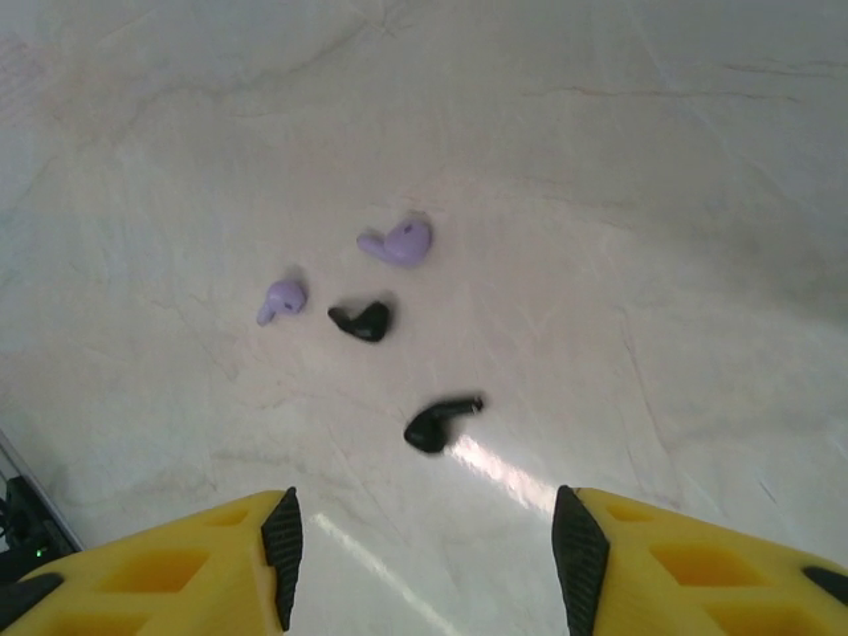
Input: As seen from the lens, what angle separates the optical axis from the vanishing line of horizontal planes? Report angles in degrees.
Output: 55
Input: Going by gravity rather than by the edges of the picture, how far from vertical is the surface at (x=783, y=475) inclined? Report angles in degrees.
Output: 90
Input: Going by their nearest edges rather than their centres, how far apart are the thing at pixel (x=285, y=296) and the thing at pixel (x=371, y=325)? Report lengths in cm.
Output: 1.9
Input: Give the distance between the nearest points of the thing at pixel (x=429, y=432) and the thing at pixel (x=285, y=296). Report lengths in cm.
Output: 7.4
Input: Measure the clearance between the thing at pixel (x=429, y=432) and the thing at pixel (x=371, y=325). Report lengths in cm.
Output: 3.1
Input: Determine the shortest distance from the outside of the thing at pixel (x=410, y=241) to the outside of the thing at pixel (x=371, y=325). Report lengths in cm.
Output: 1.6
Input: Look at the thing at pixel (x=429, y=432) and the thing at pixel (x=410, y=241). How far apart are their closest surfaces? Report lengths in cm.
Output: 5.0
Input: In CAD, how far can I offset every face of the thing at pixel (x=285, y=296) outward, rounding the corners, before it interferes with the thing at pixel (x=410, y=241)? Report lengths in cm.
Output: 4.1
